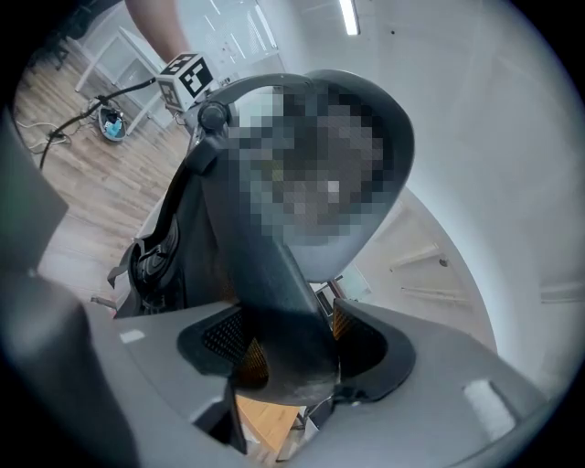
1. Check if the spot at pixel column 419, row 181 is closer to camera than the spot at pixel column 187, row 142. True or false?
True.
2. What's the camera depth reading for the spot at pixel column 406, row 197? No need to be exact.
127 centimetres.
